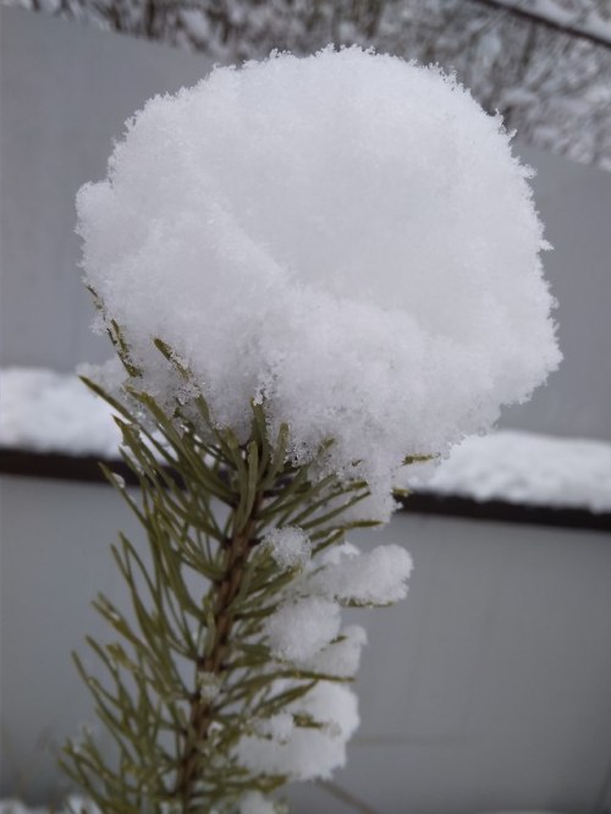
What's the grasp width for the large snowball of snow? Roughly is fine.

117 millimeters

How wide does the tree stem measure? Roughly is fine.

6 millimeters

